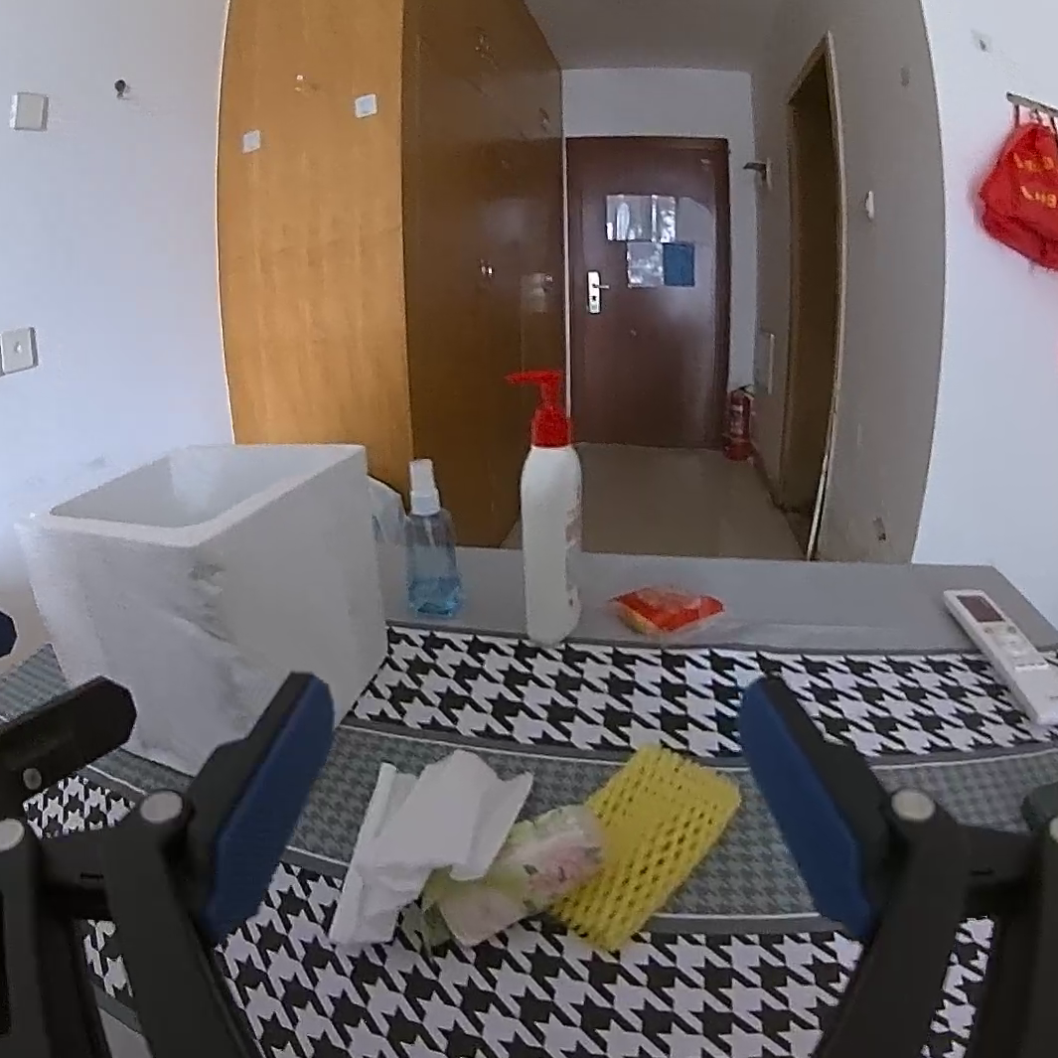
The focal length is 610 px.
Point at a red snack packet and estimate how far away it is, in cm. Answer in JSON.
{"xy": [669, 612], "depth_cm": 45.3}
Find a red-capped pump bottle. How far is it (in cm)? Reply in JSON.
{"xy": [551, 528], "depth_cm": 42.5}
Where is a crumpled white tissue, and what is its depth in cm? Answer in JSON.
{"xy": [425, 835], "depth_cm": 23.0}
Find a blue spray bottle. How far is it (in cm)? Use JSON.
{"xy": [432, 552], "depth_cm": 48.7}
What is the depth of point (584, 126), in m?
3.32
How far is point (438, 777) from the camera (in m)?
0.27
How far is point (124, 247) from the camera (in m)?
1.12
